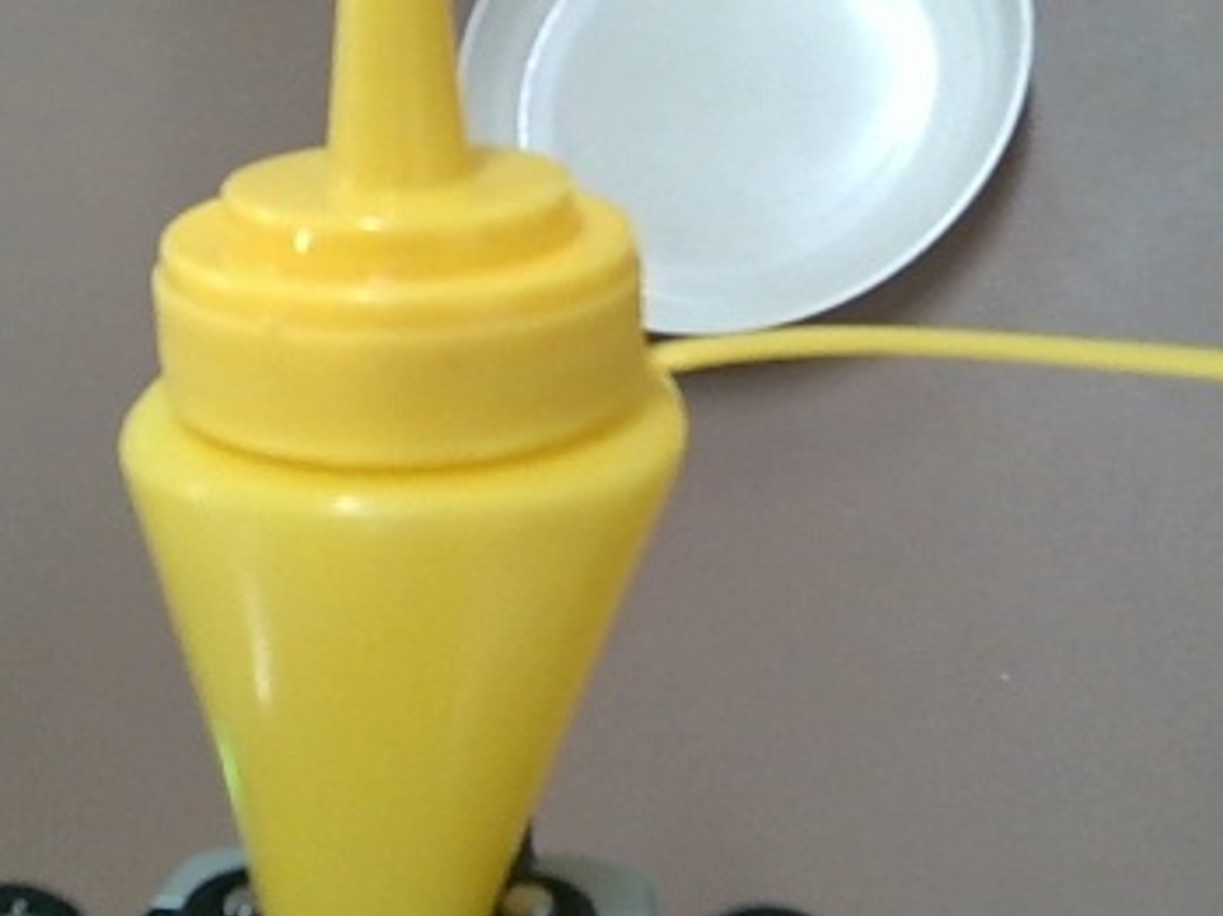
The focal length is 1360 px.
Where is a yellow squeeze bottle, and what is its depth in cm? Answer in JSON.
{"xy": [403, 445], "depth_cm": 9.0}
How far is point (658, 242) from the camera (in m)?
0.461
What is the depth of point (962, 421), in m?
0.416
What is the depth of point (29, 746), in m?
0.509
